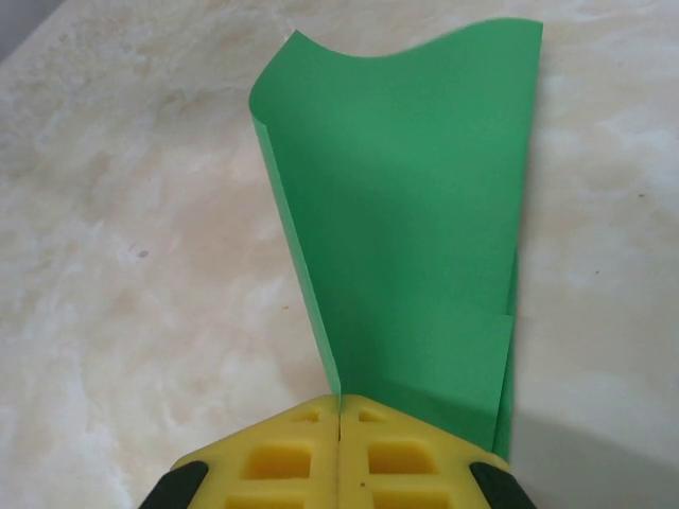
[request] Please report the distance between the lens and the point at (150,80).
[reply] ~0.256 metres.
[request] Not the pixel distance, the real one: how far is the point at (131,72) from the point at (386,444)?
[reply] ~0.296 metres.
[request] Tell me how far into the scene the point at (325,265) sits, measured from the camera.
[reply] ~0.124 metres.
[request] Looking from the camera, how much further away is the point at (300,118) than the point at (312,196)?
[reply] ~0.022 metres.
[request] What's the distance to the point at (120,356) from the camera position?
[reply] ~0.144 metres.
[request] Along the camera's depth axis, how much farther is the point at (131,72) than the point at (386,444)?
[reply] ~0.205 metres.
